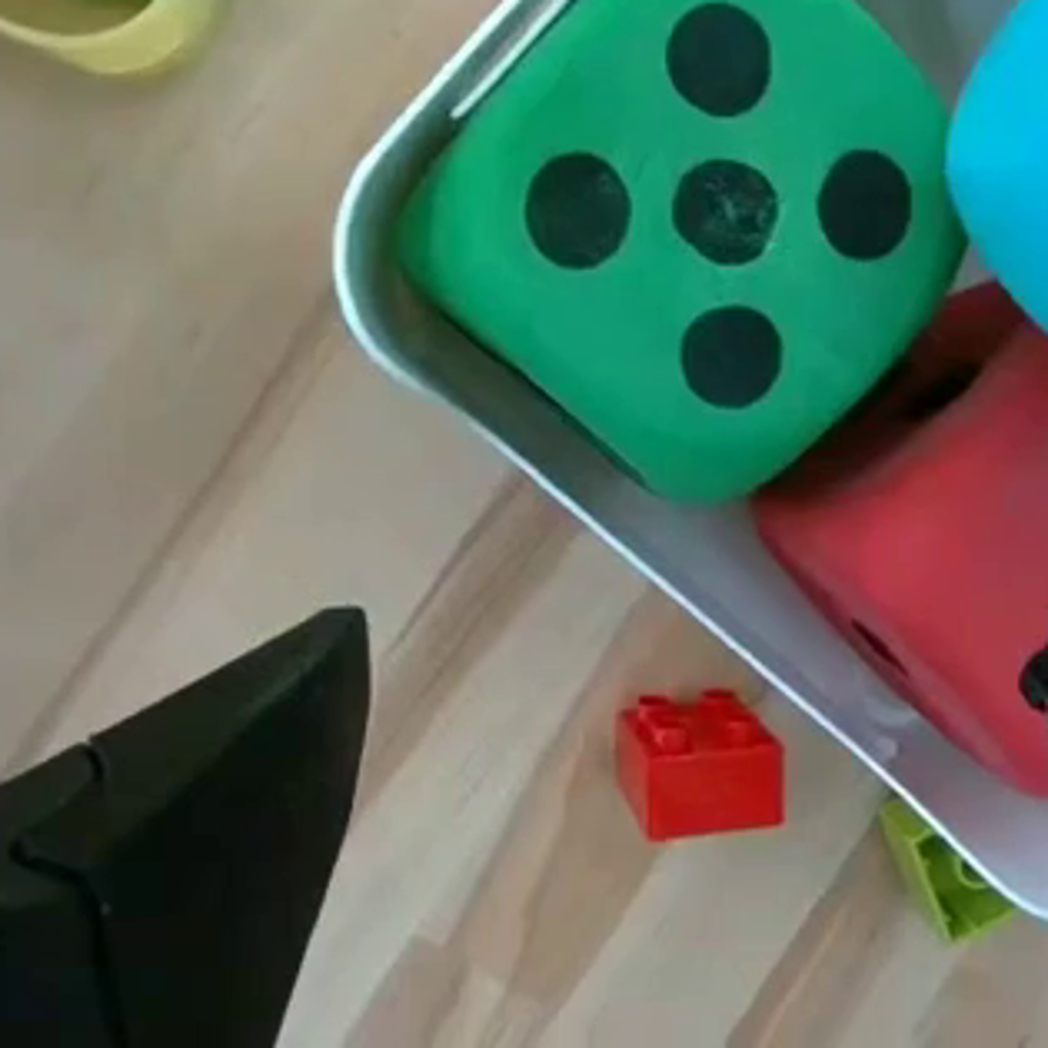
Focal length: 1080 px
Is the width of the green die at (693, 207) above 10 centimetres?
nope
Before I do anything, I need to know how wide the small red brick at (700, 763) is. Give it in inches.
about 1.6 inches
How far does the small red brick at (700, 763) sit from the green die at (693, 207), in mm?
about 126 millimetres
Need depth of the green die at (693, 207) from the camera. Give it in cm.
about 17.0 centimetres
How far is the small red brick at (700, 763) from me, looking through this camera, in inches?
about 9.4 inches
